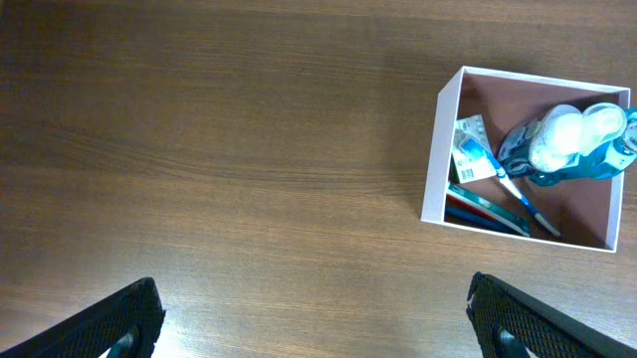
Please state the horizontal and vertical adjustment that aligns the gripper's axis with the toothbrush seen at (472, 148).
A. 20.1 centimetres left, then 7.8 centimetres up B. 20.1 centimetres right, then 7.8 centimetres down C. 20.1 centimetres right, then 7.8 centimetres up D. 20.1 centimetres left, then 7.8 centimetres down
B

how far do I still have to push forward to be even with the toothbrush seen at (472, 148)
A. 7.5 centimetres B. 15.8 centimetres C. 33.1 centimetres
C

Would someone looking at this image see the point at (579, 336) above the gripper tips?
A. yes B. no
B

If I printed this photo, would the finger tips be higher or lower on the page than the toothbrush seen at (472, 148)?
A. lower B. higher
A

